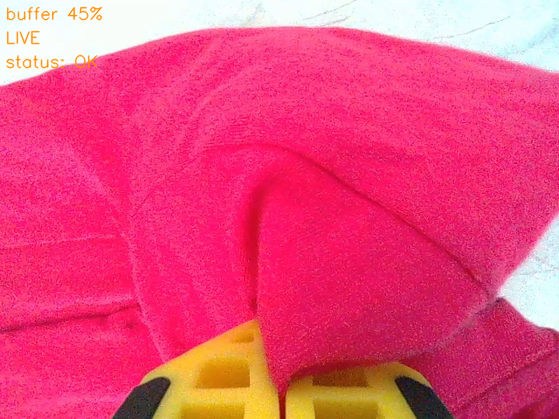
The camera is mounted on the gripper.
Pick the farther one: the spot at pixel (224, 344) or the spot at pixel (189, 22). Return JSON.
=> {"estimate": "spot at pixel (189, 22)"}
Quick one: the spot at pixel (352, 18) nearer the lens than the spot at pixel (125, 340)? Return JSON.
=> {"estimate": true}
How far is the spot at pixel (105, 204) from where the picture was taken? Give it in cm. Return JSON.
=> {"estimate_cm": 20.2}
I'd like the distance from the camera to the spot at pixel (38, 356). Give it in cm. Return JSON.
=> {"estimate_cm": 21.8}
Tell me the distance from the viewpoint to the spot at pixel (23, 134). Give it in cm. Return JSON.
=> {"estimate_cm": 20.8}
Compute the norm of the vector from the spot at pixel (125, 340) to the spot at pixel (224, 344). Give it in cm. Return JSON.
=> {"estimate_cm": 16.3}
